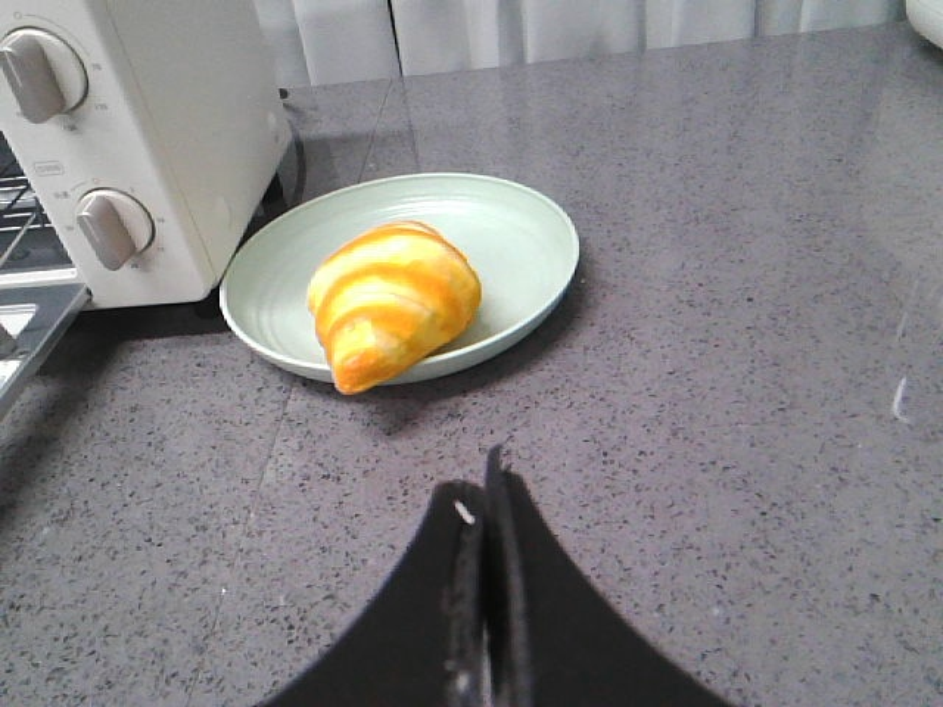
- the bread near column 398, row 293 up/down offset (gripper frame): down by 0.9 inches
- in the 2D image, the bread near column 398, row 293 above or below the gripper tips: above
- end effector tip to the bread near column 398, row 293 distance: 8.2 inches
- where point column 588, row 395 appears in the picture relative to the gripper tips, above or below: above
